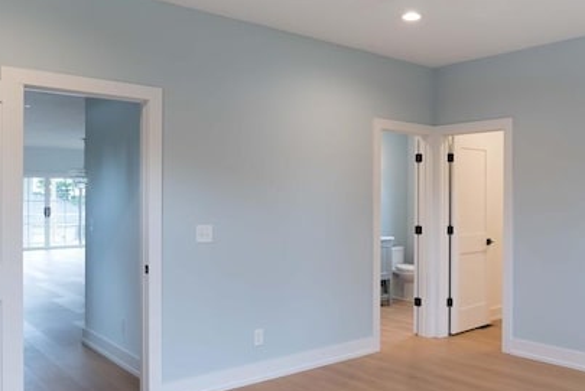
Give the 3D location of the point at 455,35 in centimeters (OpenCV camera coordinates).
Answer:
(132, -129, 428)

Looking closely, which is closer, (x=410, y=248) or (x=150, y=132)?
(x=150, y=132)

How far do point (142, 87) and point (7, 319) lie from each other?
1602mm

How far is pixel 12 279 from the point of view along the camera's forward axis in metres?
3.11

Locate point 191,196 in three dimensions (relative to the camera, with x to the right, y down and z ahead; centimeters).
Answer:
(-70, 1, 385)

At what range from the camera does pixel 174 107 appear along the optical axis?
3780 mm

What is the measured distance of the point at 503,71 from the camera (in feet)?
15.8

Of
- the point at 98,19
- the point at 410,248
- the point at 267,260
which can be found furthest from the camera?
the point at 410,248

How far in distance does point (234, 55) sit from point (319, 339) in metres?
2.40

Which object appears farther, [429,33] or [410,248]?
[410,248]

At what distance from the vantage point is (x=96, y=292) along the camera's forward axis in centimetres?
522

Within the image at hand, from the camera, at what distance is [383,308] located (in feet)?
22.4

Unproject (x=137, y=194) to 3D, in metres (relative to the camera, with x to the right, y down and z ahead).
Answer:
(-1.23, -0.01, 4.46)

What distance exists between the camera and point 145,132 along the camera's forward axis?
3.70m

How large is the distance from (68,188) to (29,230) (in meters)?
1.43

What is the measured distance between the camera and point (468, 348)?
16.3 ft

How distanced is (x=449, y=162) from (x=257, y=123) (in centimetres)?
226

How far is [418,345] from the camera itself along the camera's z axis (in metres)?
5.11

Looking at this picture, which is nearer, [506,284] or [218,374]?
[218,374]

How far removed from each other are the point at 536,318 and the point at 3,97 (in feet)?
14.1

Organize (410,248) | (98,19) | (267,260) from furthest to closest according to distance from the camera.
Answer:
1. (410,248)
2. (267,260)
3. (98,19)

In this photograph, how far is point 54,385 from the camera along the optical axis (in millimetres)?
4122

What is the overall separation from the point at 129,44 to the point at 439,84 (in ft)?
10.2
